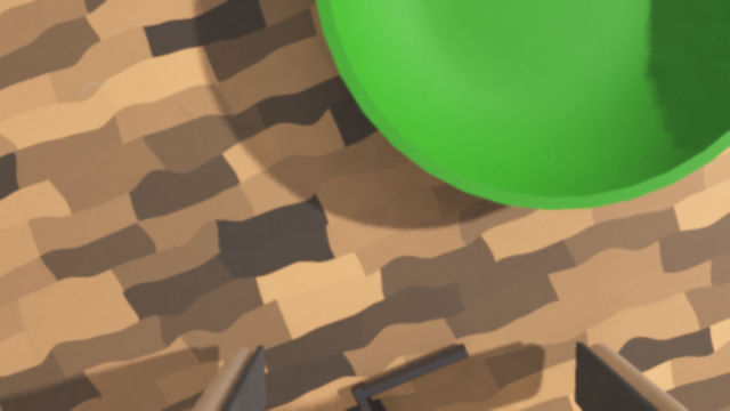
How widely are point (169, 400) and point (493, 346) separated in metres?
0.097

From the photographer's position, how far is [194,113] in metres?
0.146

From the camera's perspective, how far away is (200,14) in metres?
0.142

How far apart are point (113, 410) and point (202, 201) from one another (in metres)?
0.070

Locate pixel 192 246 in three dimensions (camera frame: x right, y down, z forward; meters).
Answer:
(-0.049, 0.011, 0.152)

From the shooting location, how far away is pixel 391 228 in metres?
0.150

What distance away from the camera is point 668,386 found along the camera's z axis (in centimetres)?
15.6

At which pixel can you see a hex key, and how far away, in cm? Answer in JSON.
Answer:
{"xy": [405, 376], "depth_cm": 15.2}

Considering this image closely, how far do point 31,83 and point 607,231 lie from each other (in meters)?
0.163

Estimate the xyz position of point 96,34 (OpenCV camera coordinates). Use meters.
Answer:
(-0.072, -0.045, 0.143)

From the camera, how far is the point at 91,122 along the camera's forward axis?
5.77 inches

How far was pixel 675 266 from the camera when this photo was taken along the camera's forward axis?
15.0cm

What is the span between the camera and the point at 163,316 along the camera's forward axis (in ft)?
0.509

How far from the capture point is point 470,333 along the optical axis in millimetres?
154

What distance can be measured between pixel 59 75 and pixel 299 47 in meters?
0.065
